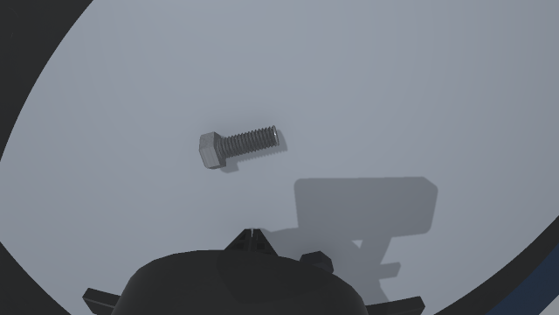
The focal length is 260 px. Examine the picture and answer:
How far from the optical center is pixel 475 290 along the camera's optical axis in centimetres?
15.3

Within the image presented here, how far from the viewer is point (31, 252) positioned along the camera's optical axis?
0.429 ft

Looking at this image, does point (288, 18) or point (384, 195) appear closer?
point (288, 18)

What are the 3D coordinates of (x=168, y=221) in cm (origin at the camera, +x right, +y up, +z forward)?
(-5.4, -3.1, 11.5)

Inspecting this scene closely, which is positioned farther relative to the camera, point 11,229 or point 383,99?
point 11,229

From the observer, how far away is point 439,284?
5.60 inches

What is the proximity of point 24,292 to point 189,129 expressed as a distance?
12.20 inches

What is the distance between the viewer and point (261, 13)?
8.2 cm

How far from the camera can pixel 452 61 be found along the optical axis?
0.288 feet

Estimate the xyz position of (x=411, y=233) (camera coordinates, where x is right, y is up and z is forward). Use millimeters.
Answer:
(70, -40, 121)

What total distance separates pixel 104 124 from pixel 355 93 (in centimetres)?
10.6

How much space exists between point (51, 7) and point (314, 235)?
170 millimetres

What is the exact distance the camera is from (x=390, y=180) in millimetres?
108

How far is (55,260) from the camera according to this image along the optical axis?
13.1 centimetres

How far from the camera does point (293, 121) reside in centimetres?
9.7

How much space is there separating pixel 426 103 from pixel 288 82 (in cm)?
5.9
